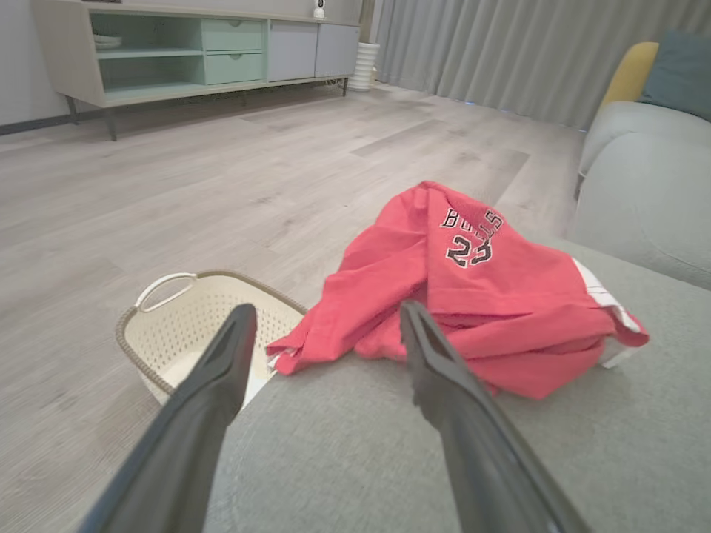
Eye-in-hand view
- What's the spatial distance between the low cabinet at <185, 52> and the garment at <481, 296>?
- 1.962 metres
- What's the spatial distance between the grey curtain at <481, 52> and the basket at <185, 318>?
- 3.592 metres
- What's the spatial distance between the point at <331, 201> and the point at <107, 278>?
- 0.751 metres
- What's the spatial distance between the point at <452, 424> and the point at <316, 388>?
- 0.184 metres
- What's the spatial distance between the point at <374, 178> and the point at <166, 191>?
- 0.807 metres
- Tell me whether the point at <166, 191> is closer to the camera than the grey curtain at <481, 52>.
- yes
